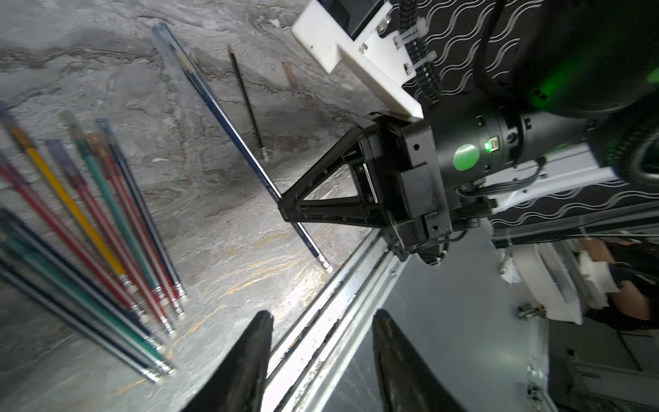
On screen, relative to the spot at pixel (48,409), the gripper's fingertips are higher.
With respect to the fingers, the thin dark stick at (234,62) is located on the left.
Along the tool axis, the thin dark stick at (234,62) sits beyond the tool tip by 339 mm.
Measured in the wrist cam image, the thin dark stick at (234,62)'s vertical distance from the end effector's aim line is 98 mm up.
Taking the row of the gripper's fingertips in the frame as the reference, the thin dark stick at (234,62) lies above it.
